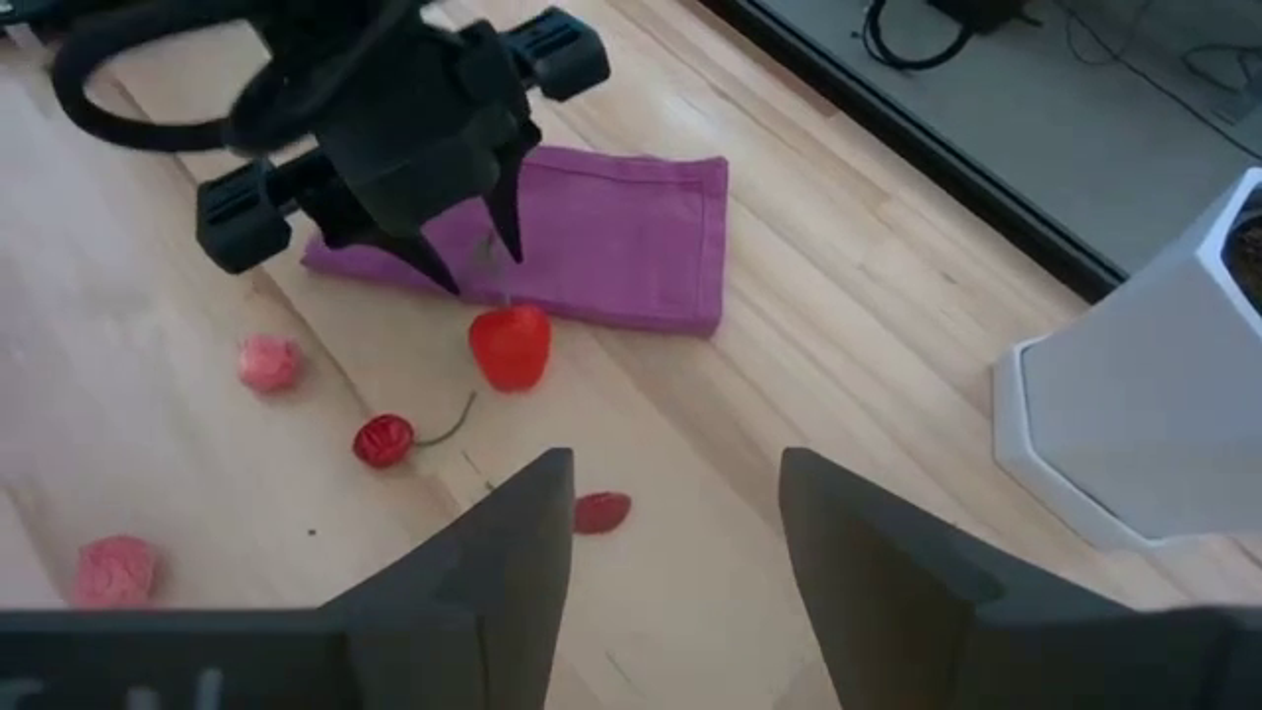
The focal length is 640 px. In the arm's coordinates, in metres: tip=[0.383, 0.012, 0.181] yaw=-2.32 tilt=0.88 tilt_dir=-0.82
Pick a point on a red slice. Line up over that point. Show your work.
Red slice: pixel (602, 511)
Spot straight below the gripper: (605, 619)
Error right in the picture ≈ -0.003 m
Error up in the picture ≈ 0.046 m
Picture right, in the arm's axes = (cos(yaw), sin(yaw)) = (cos(-2.32), sin(-2.32)) = (-0.681, -0.732)
Picture up, in the arm's axes = (-sin(yaw), cos(yaw)) = (0.732, -0.681)
Move = error right × picture right + error up × picture up = -0.003 × (-0.681, -0.732) + 0.046 × (0.732, -0.681) = (0.036, -0.029) m
Goal = tip + move = (0.383, 0.012) + (0.036, -0.029) = (0.419, -0.017) m
Length of the move = √(0.036² + (-0.029)²) = 0.046 m
Lined up before the move (within 0.02 m)? 0.046 ≥ 0.02, so no
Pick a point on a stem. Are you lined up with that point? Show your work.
Stem: pixel (452, 430)
Spot straight below the gripper: (605, 619)
Error right in the picture ≈ -0.078 m
Error up in the picture ≈ 0.083 m
Picture right, in the arm's axes = (cos(yaw), sin(yaw)) = (cos(-2.32), sin(-2.32)) = (-0.681, -0.732)
Picture up, in the arm's axes = (-sin(yaw), cos(yaw)) = (0.732, -0.681)
Move = error right × picture right + error up × picture up = -0.078 × (-0.681, -0.732) + 0.083 × (0.732, -0.681) = (0.114, 0.001) m
Goal = tip + move = (0.383, 0.012) + (0.114, 0.001) = (0.497, 0.013) m
Length of the move = √(0.114² + 0.001²) = 0.114 m
Lined up (within 0.02 m)? 0.114 ≥ 0.02, so no
